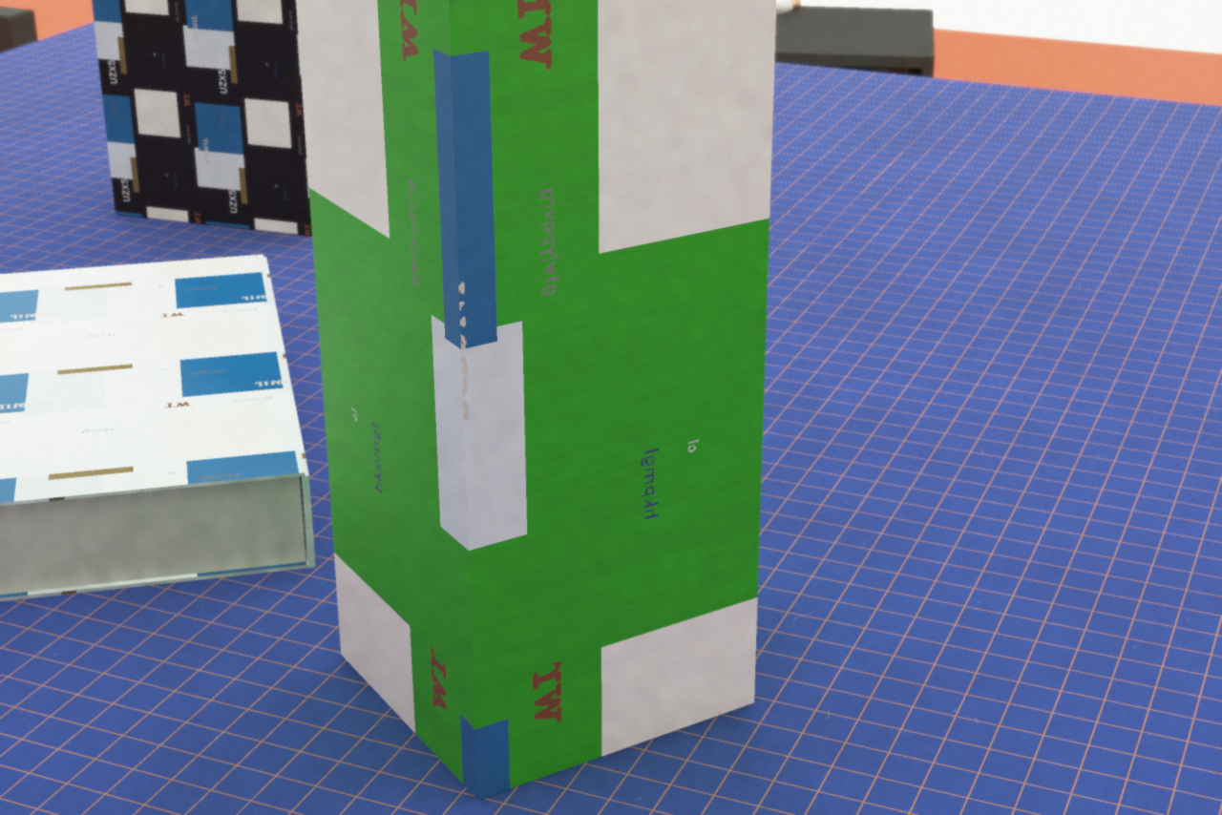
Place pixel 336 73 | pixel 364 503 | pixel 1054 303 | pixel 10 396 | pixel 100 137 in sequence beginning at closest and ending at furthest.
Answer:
pixel 336 73
pixel 364 503
pixel 10 396
pixel 1054 303
pixel 100 137

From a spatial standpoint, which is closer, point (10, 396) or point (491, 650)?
point (491, 650)

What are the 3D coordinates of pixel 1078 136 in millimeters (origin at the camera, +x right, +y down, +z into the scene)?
(223, -129, 926)

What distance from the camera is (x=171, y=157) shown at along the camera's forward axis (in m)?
0.801

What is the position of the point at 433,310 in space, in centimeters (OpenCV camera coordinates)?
(-3.6, -2.0, 39.9)

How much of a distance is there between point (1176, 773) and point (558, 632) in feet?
0.482

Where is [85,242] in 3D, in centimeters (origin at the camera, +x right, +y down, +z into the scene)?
(-21.4, -6.7, 78.9)

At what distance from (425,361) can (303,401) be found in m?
0.242

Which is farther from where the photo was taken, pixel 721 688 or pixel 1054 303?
pixel 1054 303

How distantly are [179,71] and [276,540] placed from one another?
0.314 meters

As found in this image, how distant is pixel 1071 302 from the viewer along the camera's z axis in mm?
724

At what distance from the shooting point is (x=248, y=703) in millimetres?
474

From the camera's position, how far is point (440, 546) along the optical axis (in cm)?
42.3

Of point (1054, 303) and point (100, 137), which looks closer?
point (1054, 303)

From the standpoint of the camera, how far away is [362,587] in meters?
0.470

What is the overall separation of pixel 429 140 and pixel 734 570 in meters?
0.132

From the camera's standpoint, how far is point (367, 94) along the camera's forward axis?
40.4 cm

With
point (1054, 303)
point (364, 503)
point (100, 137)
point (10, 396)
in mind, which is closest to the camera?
point (364, 503)

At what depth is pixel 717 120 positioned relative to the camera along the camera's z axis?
0.406 m

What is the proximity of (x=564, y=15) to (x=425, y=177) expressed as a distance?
0.141ft

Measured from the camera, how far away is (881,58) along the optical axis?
2162 mm

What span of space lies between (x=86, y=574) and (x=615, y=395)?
0.186 m

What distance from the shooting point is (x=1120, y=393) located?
64.6 centimetres
